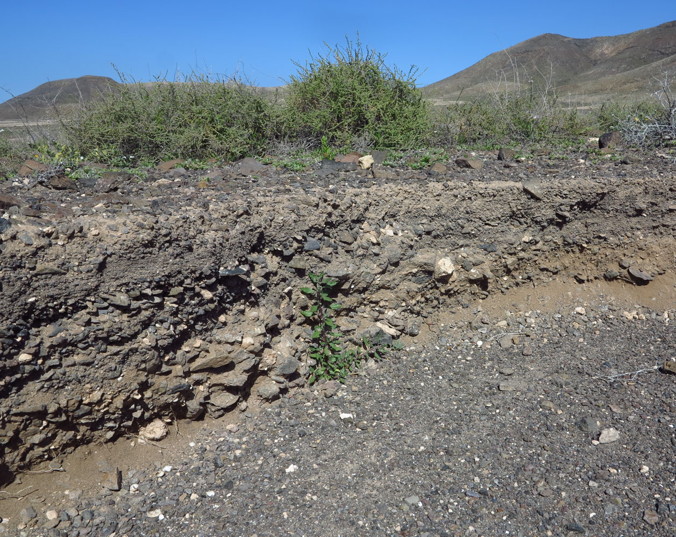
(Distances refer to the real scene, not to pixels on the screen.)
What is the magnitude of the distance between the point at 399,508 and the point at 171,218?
226 cm

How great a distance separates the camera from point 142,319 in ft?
9.50

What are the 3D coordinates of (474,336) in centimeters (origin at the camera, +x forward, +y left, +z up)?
(420, -122, -61)

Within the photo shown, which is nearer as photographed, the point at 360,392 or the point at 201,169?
the point at 360,392

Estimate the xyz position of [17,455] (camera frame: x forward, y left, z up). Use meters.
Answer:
(2.65, 1.81, -1.06)

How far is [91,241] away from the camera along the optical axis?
2.79m

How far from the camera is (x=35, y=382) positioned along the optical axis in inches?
103

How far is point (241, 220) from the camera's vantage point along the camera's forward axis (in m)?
3.39

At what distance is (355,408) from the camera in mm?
3416

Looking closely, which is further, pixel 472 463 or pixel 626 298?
pixel 626 298

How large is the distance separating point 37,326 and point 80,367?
1.09 ft

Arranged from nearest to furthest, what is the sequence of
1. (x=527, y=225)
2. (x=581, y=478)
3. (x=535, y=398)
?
1. (x=581, y=478)
2. (x=535, y=398)
3. (x=527, y=225)

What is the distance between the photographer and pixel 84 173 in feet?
13.6

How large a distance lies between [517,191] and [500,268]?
0.73 m

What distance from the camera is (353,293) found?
3867mm

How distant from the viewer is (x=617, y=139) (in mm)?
5676

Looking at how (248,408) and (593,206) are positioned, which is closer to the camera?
(248,408)

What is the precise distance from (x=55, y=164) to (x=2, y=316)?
7.09 feet

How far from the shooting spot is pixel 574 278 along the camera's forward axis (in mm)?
4652

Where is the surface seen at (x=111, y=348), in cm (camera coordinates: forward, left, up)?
(281, 136, -48)

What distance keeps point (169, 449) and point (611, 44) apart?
5004 cm

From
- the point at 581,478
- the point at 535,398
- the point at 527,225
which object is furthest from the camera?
the point at 527,225

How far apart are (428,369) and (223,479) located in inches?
70.3
